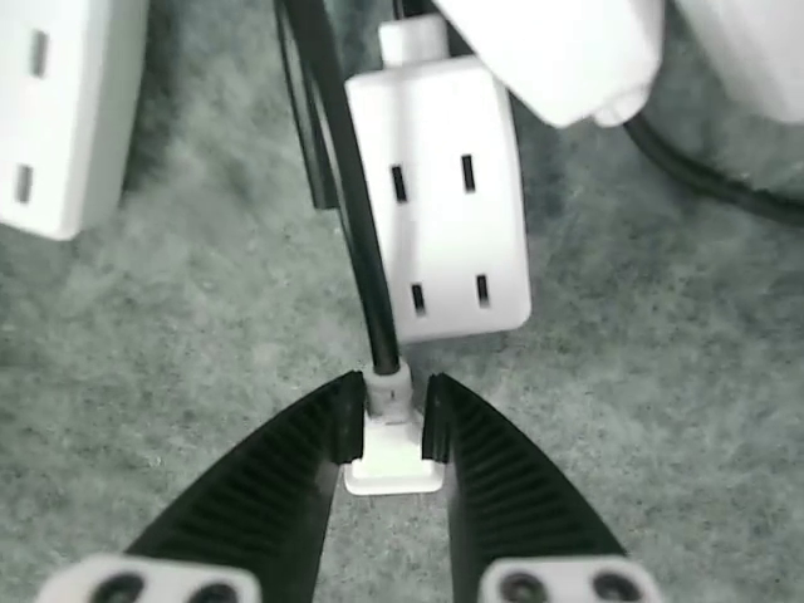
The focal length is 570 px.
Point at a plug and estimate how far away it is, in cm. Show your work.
Pixel: (434, 124)
Opposite edges: (369, 192), (517, 161)
Apparent size = √((517 − 369)² + (192 − 161)²) = 151 px
True size ≈ 2.6 cm
Depth = focal length × true size ÷ apparent size = 570 × 2.6 ÷ 151 = 9.8 cm
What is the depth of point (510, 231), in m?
0.10
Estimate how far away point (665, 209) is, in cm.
11.8
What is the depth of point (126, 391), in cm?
13.8
